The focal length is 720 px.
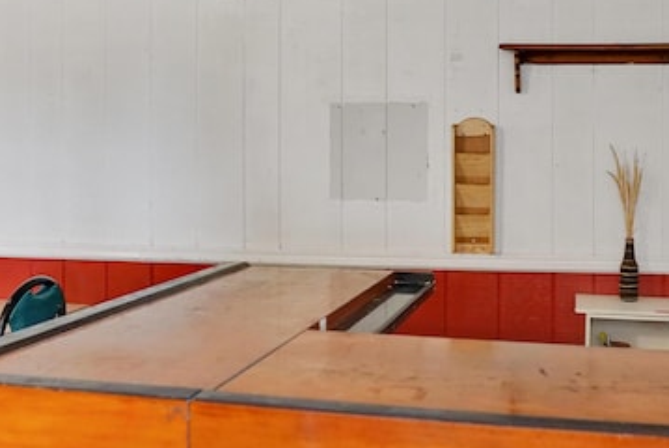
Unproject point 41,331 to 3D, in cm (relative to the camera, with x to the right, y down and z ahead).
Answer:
(-54, 20, 147)

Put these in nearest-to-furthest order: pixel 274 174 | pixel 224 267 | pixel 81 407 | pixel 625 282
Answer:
pixel 81 407, pixel 224 267, pixel 625 282, pixel 274 174

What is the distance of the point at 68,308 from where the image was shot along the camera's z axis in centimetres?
350

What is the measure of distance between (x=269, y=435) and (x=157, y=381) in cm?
23

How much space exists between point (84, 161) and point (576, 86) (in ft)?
7.47

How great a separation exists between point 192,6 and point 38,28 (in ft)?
2.61

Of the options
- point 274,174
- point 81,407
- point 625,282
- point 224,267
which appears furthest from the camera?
point 274,174

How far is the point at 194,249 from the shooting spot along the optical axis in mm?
3411

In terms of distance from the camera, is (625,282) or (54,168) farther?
(54,168)

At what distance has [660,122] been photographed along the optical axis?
2.73 metres

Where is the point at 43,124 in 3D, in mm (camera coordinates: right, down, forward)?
(-1347, -475, 3614)

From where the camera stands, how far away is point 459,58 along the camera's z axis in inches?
117

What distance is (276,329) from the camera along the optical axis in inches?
58.1

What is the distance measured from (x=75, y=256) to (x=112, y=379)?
2599 millimetres

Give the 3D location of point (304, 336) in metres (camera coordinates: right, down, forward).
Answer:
(-0.05, 0.21, 1.41)

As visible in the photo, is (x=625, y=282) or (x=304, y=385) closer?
(x=304, y=385)

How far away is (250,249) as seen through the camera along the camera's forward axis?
3.32 meters

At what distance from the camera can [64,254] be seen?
11.9 feet

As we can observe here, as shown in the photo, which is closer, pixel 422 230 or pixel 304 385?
pixel 304 385

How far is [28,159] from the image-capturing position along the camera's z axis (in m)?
3.66

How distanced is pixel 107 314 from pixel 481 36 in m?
1.95

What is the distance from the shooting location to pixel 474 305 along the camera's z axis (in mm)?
2989

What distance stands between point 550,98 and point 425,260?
0.86 metres
